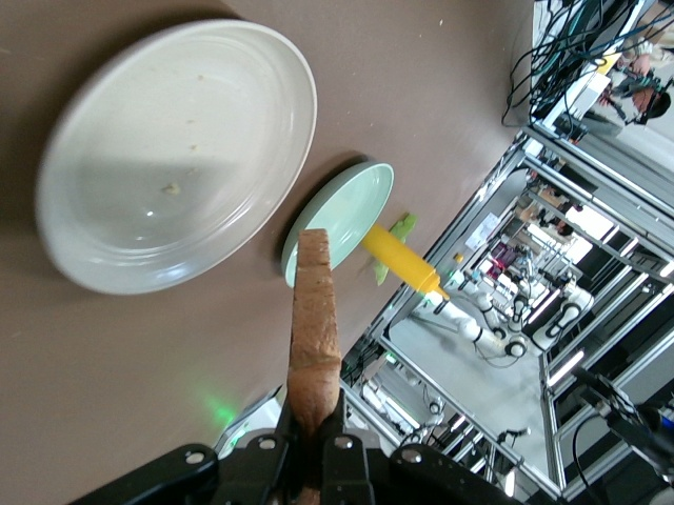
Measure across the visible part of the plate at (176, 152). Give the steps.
Real size ≈ 18.9 cm
Opposite edges: (60, 269), (287, 41)
Size in the image = √((287 − 60)² + (269 − 41)²) = 322 px
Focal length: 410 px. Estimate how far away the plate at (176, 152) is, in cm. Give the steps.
Distance from the camera = focal length × real size ÷ size in the image = 410 × 18.9 ÷ 322 = 24.1 cm
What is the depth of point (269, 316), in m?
0.63
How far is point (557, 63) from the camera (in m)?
0.96
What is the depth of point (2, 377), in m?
0.28
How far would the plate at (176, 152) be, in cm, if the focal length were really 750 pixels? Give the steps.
Distance from the camera = focal length × real size ÷ size in the image = 750 × 18.9 ÷ 322 = 44.0 cm
